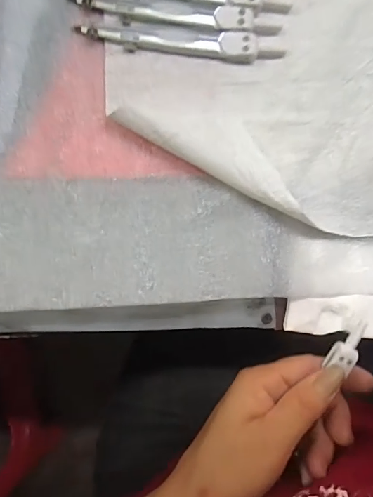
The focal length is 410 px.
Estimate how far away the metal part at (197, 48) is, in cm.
25.3
